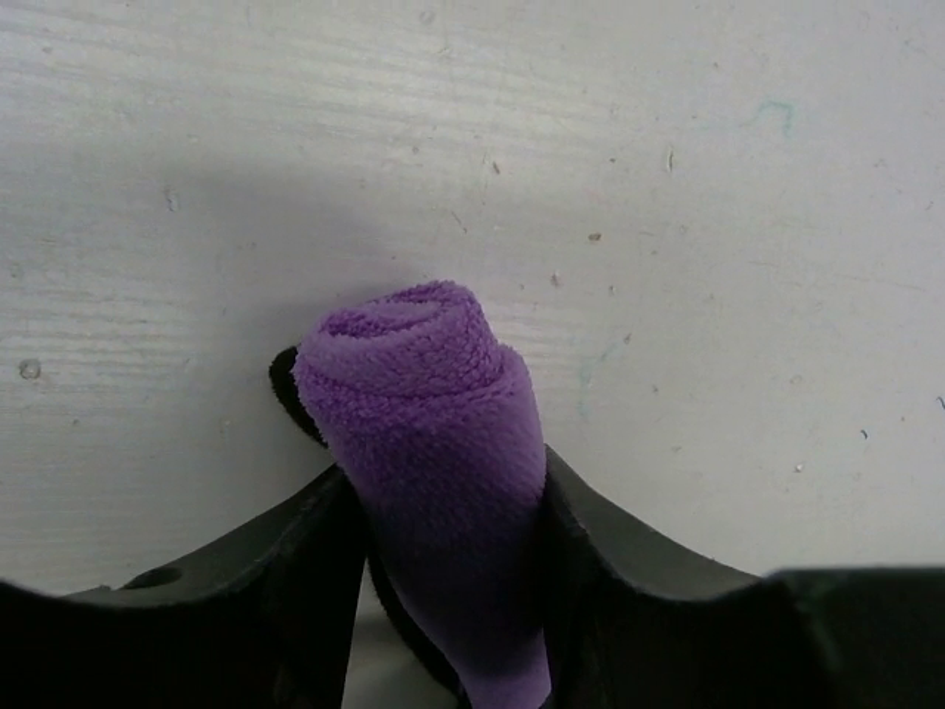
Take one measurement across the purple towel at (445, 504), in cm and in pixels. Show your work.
True size ≈ 3.8 cm
Edge pixels: (377, 539), (543, 456)
Apparent size = √((543 − 377)² + (539 − 456)²) = 186 px
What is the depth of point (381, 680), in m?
0.17
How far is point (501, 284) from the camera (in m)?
0.15
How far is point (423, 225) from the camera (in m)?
0.14
